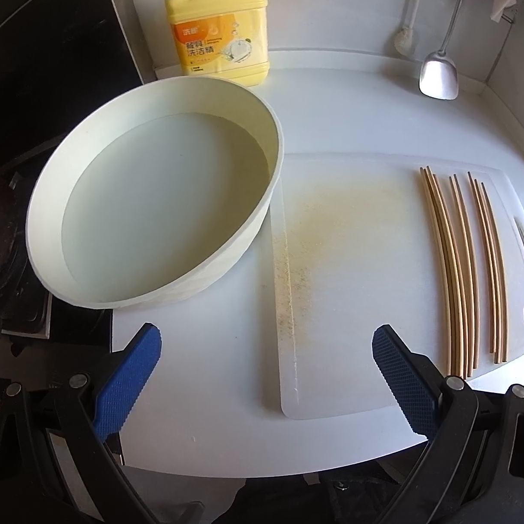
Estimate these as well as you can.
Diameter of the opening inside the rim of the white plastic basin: 276 millimetres
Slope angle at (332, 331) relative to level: 1°
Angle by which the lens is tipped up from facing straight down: 21°
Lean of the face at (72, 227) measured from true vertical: 88°
